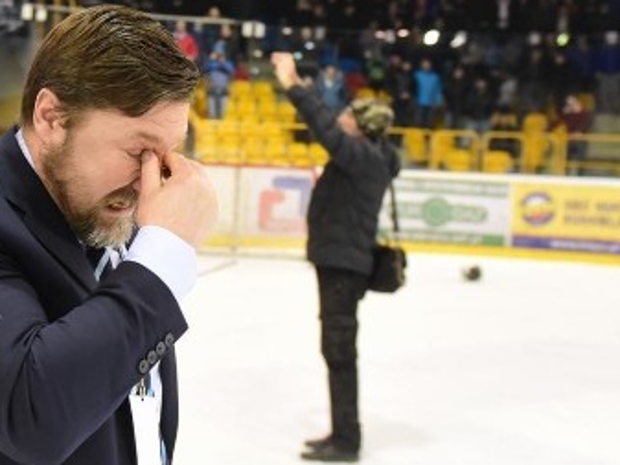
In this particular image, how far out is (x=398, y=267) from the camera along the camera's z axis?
524cm

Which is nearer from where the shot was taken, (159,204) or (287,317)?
(159,204)

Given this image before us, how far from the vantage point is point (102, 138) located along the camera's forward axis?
1245 millimetres

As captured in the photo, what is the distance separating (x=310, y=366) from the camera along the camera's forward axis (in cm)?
735

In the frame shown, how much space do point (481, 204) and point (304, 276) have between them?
11.0 ft

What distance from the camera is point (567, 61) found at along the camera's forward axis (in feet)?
51.6

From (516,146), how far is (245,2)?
26.5 feet

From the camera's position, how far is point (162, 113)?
125 centimetres

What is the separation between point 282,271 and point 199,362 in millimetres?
4684

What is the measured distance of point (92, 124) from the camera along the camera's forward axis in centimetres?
124

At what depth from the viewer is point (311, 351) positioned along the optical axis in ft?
25.6

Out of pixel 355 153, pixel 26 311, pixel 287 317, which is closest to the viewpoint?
pixel 26 311

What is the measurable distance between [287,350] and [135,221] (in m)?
6.53

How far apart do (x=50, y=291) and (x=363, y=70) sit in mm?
14838

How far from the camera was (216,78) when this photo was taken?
14.6 m

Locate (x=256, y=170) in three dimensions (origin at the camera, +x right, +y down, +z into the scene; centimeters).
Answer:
(-69, -79, 1344)

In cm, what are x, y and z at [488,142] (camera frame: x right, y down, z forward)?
(228, -119, 1430)

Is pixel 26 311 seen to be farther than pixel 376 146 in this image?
No

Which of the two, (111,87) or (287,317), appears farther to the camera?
(287,317)

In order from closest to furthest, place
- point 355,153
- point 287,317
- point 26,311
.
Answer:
point 26,311, point 355,153, point 287,317

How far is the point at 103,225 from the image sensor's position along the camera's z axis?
4.27 ft

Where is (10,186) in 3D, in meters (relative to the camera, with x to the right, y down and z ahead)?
(-0.36, -0.05, 1.24)

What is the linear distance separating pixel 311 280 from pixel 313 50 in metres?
5.29
